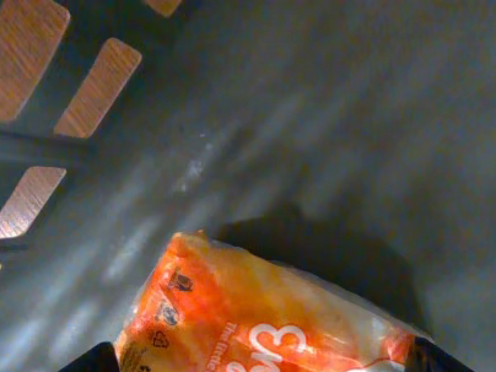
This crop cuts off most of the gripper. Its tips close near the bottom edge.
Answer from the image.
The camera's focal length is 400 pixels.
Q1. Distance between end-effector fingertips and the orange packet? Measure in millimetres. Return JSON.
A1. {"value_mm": 6}

